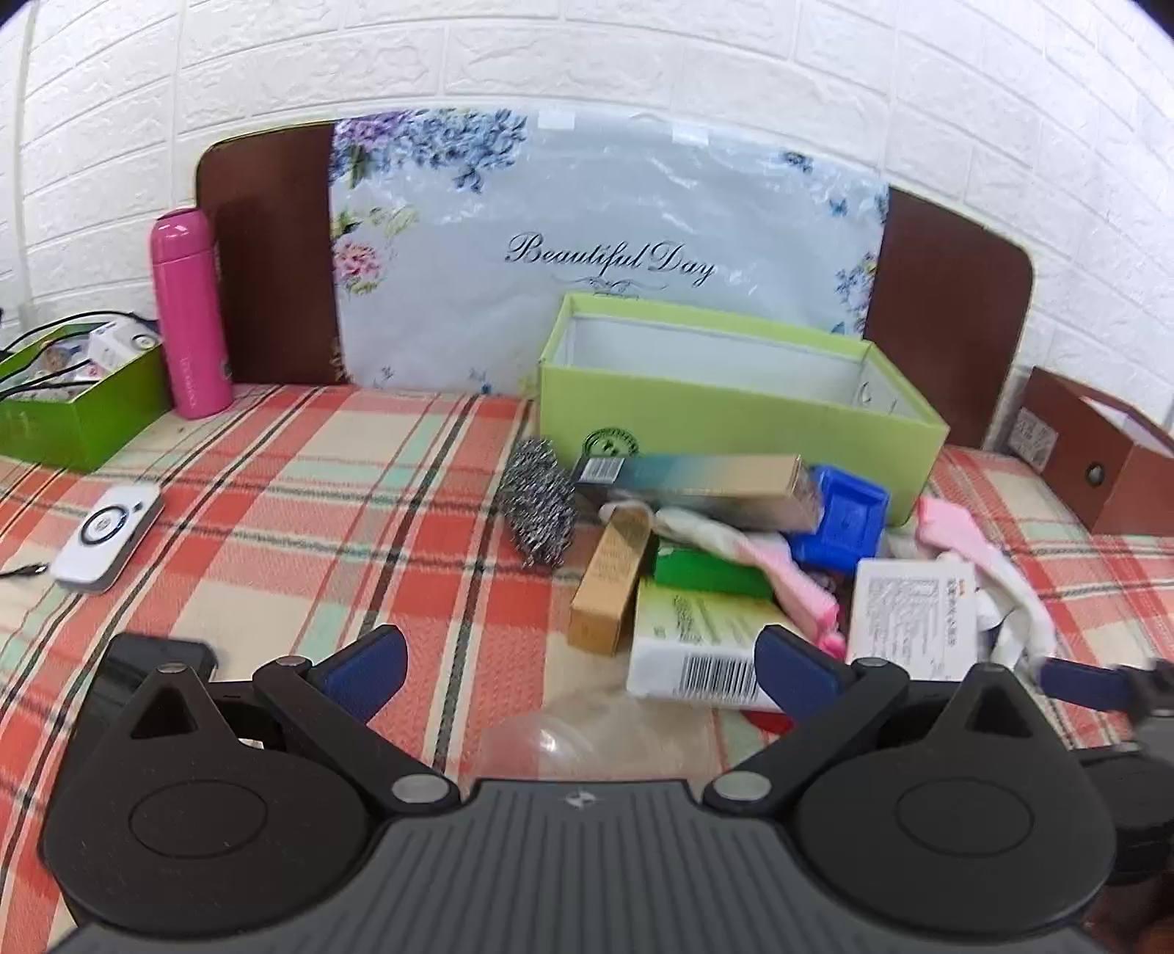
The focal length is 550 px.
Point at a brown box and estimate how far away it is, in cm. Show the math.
Location: (605, 601)
Edge pixels: (584, 574), (635, 586)
Size in the image = √((635 - 584)² + (586 - 574)²) = 52 px
Actual size ≈ 2.5 cm
Distance = focal length · actual size / size in the image = 550 · 2.5 / 52 = 26.4 cm
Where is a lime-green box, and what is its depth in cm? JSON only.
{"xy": [629, 405], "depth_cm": 32.3}
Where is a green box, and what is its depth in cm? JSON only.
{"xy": [116, 415], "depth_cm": 35.1}
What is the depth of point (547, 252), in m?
0.42
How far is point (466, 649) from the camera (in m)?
0.26
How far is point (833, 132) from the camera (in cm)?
36.3
